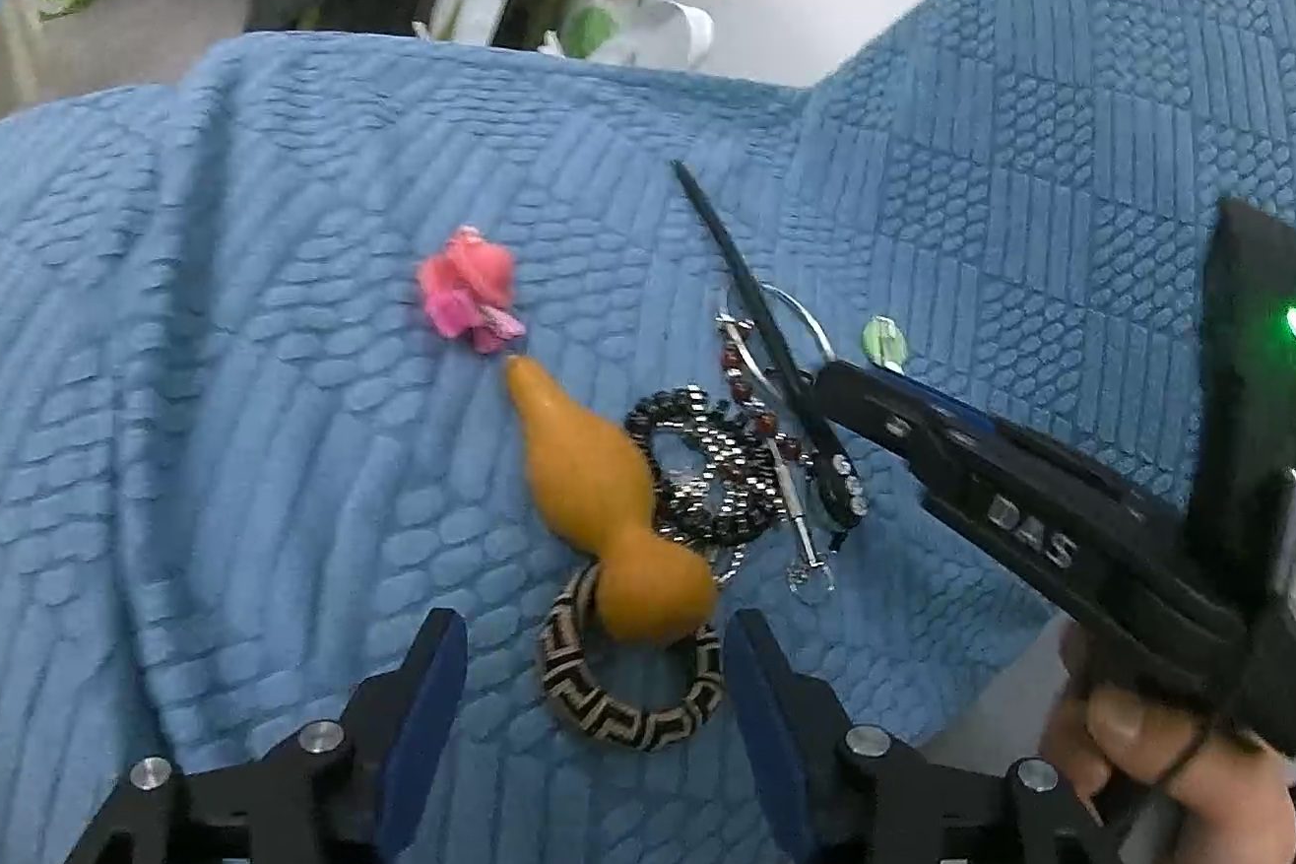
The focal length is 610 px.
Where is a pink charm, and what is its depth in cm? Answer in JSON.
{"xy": [466, 282], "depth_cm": 15.9}
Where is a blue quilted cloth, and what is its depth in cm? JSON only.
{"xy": [182, 469], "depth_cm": 12.1}
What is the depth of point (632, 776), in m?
0.14
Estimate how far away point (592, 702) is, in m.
0.13
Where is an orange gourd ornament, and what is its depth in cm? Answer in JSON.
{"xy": [592, 491], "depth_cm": 14.3}
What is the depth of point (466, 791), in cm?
12.3
